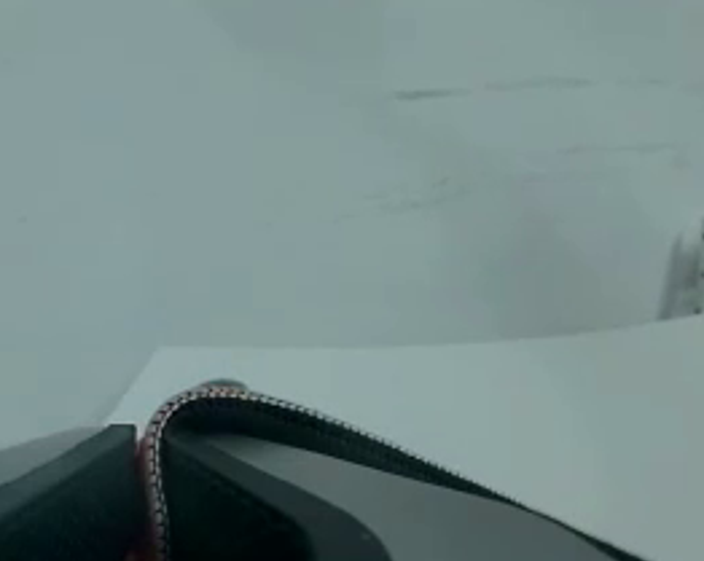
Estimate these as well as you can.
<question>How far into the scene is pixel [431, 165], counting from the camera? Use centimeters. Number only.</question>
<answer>62.1</answer>
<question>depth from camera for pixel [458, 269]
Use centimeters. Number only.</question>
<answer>68.1</answer>
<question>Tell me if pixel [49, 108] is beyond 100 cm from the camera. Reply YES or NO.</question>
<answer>NO</answer>
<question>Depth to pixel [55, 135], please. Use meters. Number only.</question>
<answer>0.493</answer>
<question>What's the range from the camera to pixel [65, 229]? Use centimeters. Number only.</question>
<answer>54.7</answer>
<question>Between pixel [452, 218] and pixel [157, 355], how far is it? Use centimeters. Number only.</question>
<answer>47.6</answer>
